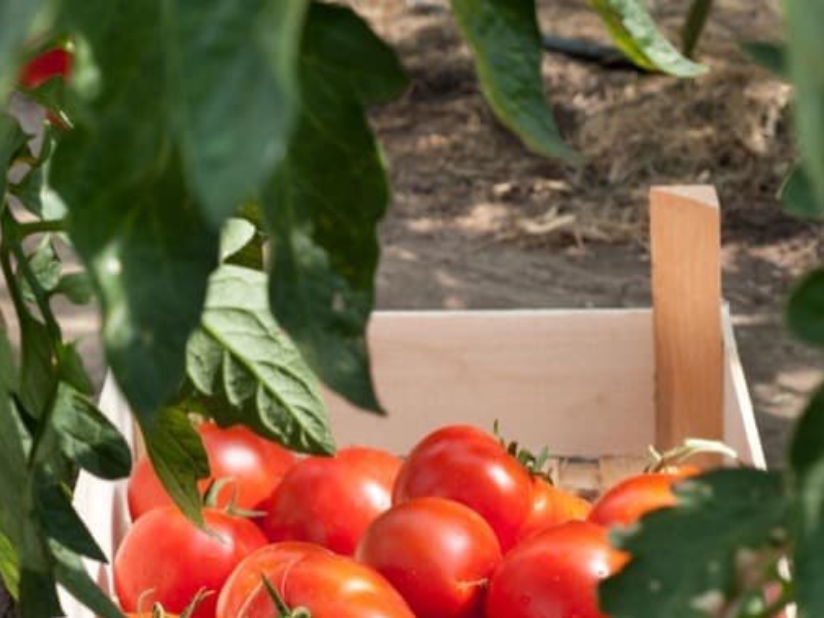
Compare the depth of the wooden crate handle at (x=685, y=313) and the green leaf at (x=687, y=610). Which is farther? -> the wooden crate handle
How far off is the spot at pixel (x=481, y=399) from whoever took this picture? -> around 155.2 cm
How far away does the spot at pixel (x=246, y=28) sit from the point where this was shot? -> around 64.7 cm
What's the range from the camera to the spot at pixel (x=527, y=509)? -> around 136.3 cm
